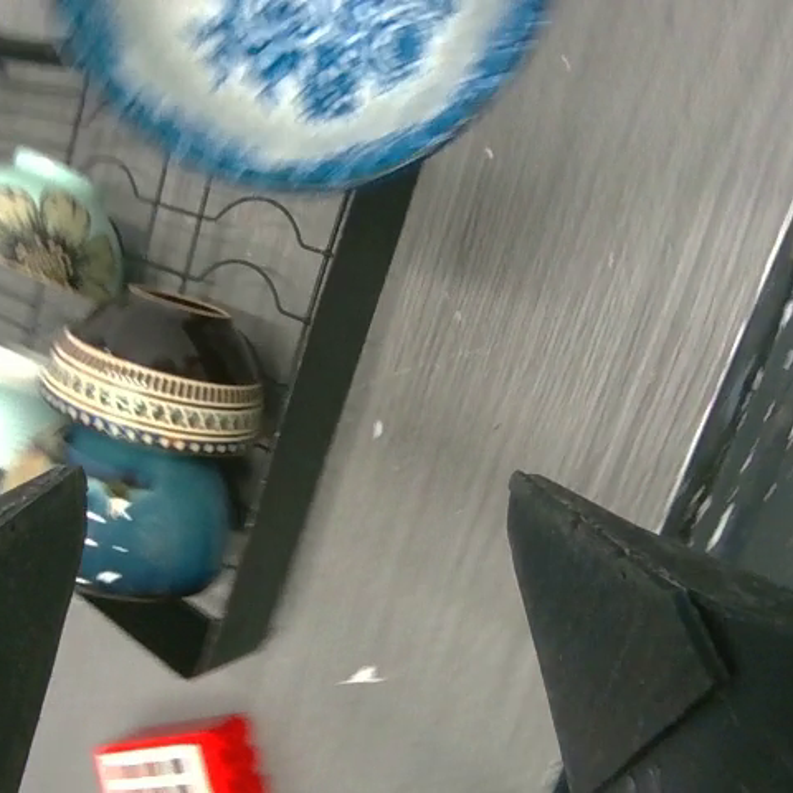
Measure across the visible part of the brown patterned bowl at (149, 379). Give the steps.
Real size ≈ 10.0 cm
Edge pixels: (54, 347), (263, 390)
Size in the image = √((263 − 54)² + (390 − 347)²) = 213 px
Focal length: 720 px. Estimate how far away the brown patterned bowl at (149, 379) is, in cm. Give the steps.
Distance = focal length × real size / size in the image = 720 × 10.0 / 213 = 33.8 cm
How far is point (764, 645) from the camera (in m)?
0.066
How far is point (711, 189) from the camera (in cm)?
28.6
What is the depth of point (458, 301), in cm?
34.4
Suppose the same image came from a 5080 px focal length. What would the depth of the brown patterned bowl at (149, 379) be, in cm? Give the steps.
Distance = focal length × real size / size in the image = 5080 × 10.0 / 213 = 238.5 cm
